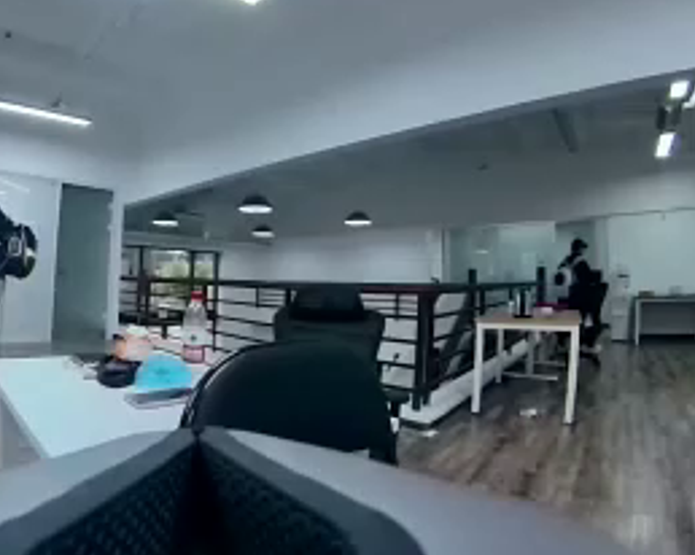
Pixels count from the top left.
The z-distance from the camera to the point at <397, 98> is 317.9 centimetres.
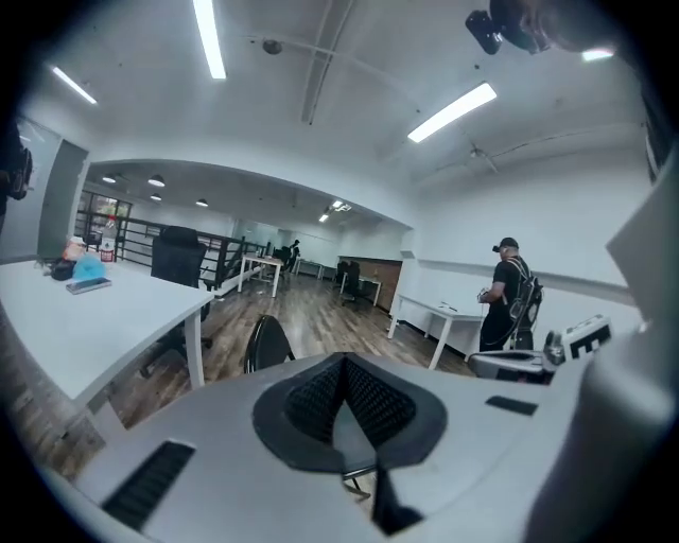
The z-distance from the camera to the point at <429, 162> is 258.9 centimetres.
